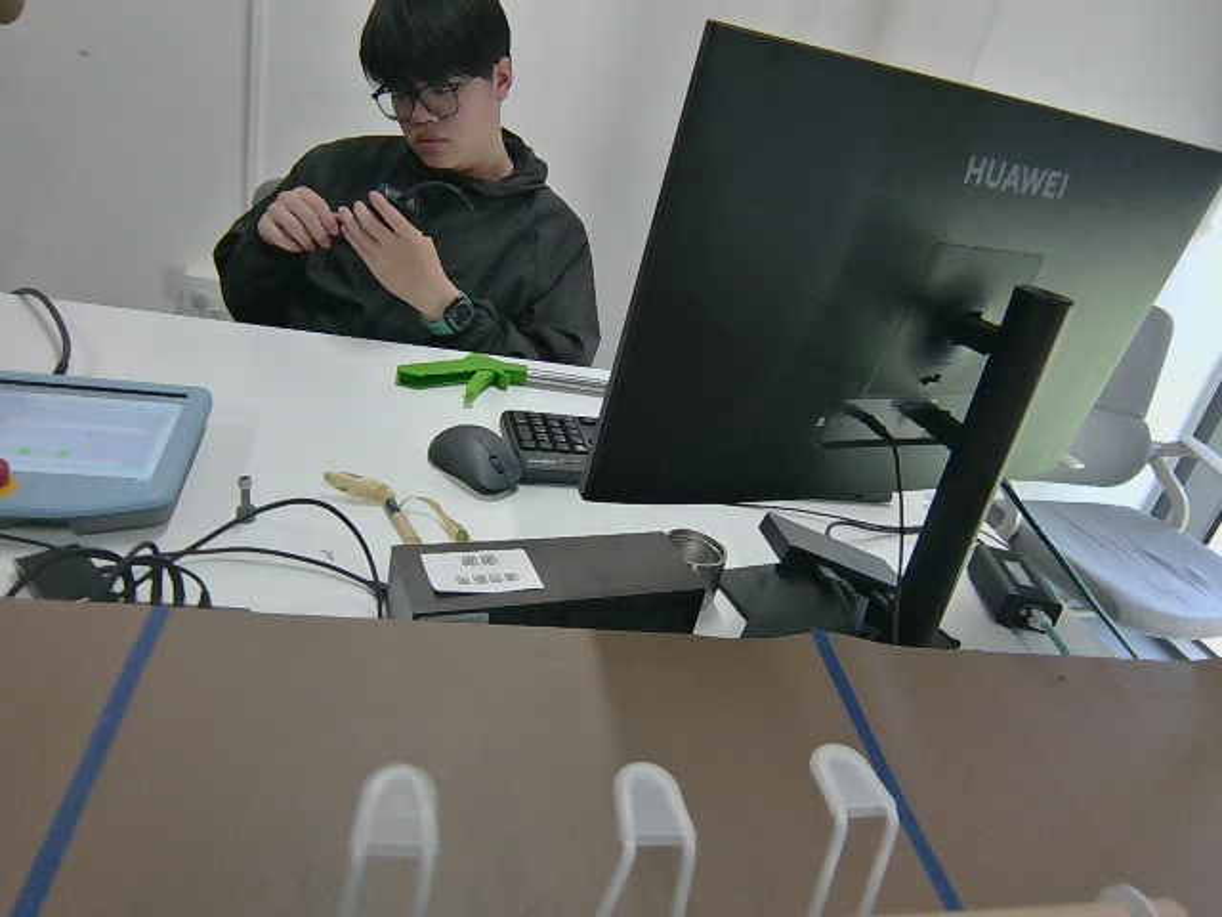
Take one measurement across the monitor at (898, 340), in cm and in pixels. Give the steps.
Real span ≈ 31.6 cm
Edge pixels: (857, 497), (966, 87)
Span in pixels = sqrt((966 - 857)^2 + (497 - 87)^2) = 424 px
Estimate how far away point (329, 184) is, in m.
1.333
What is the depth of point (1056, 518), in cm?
183.0
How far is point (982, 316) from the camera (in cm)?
66.5
